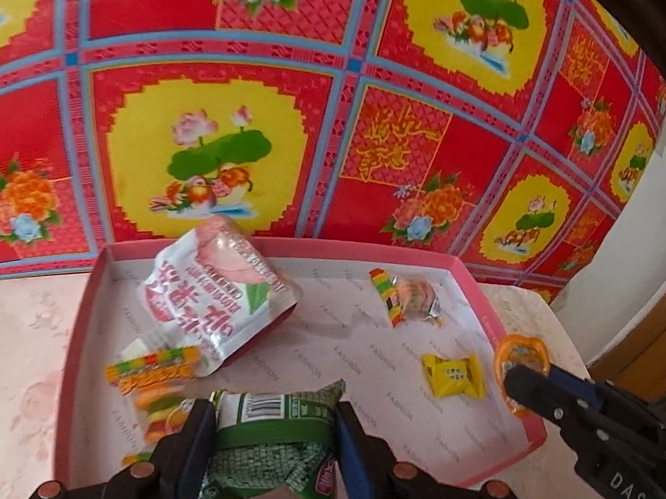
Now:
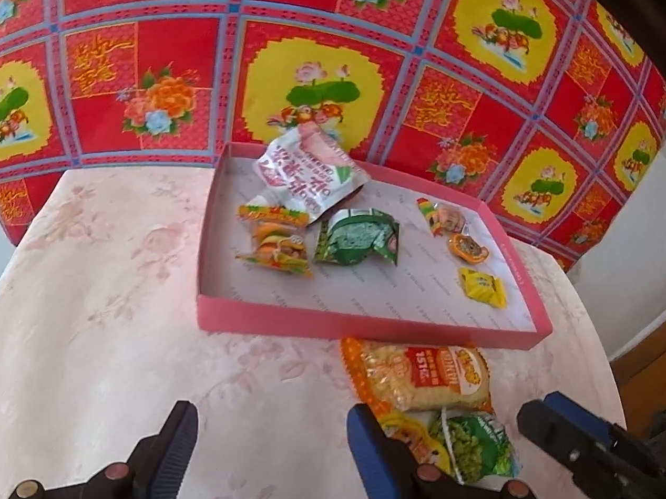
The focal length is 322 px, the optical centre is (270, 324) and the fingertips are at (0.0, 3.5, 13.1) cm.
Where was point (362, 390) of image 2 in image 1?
out of view
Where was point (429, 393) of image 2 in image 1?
out of view
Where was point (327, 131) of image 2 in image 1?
[232, 208]
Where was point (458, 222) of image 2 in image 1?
[425, 299]
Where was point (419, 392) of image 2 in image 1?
out of view
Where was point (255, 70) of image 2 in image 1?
[116, 140]
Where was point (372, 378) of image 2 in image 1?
out of view
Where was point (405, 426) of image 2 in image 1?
out of view
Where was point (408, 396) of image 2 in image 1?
out of view
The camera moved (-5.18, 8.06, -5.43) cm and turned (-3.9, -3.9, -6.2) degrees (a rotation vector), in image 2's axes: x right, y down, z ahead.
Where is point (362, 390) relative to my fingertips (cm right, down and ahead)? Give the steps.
Same point in image 1: out of view, so can't triangulate
Depth ≈ 16.9 cm
Right of the camera ≈ 5.0 cm
Down from the camera ≈ 3.6 cm
From the fingertips = (right, down, depth) − fingertips = (5.0, 3.6, 16.9) − (0.0, 3.5, 13.1) = (5.0, 0.1, 3.8) cm
Is that point where the fingertips would close? no
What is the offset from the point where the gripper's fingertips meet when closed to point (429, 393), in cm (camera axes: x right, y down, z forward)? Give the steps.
Same point in image 1: out of view, so can't triangulate
Depth ≈ 16.0 cm
Right of the camera ≈ 8.8 cm
Down from the camera ≈ 3.8 cm
From the fingertips = (right, down, depth) − fingertips = (8.8, 3.8, 16.0) − (0.0, 3.5, 13.1) = (8.8, 0.3, 2.9) cm
Is that point where the fingertips would close? no
